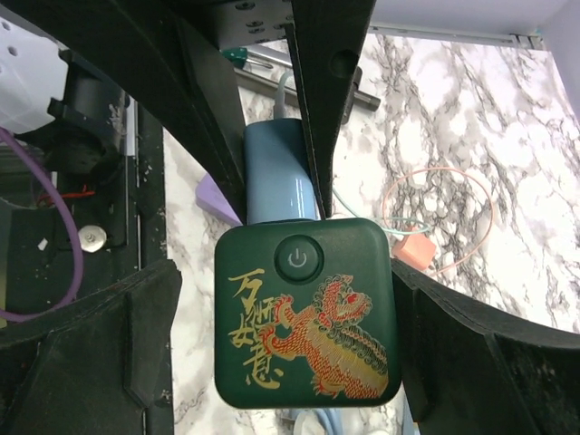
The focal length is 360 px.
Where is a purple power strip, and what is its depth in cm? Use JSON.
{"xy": [210, 199], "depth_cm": 40.2}
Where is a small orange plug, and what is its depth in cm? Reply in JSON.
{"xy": [415, 249], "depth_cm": 45.4}
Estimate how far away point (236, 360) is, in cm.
10.4
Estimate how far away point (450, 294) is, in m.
0.098
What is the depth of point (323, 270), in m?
0.107
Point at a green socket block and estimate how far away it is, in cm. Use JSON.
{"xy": [306, 322], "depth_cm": 10.4}
